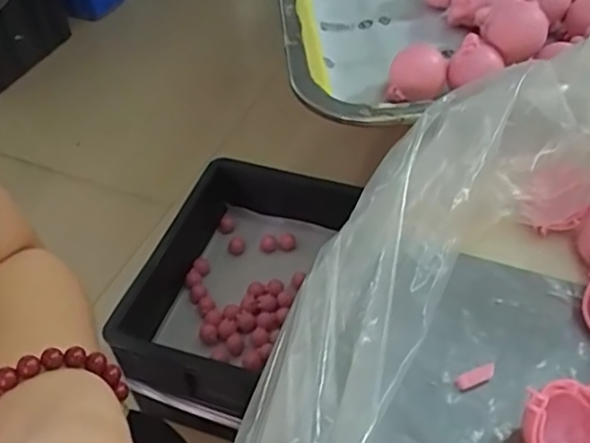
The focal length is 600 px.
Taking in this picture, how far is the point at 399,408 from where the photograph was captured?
0.211m

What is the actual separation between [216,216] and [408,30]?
80.6cm

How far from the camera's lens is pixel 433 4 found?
398 mm

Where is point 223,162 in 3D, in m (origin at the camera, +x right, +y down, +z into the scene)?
(-0.130, -0.107, 1.097)

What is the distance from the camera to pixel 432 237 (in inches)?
9.18

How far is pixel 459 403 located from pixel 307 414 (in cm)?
5.7

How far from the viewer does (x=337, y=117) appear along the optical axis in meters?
0.295

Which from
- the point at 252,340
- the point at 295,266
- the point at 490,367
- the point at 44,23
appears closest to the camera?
the point at 490,367

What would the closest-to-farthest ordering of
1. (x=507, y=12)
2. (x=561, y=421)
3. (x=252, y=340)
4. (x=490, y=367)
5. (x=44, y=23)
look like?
(x=561, y=421) → (x=490, y=367) → (x=507, y=12) → (x=252, y=340) → (x=44, y=23)

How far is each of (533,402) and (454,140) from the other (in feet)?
0.370

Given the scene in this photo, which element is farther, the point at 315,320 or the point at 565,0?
the point at 565,0

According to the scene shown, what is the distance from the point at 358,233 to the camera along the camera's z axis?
24.0 centimetres

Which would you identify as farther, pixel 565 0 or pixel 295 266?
pixel 295 266

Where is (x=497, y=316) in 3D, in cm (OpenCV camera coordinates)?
(8.0, 3.7, 23.8)

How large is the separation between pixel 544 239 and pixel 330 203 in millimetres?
789

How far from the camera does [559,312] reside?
0.786 ft

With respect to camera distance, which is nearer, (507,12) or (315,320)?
(315,320)

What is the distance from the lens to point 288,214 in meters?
1.109

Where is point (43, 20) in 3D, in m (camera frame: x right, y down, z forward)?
(-0.686, -0.549, 1.645)

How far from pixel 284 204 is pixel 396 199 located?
862 mm

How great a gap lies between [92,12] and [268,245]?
1.035 m

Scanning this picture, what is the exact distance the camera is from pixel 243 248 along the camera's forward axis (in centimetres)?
108.1

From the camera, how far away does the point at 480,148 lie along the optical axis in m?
0.244
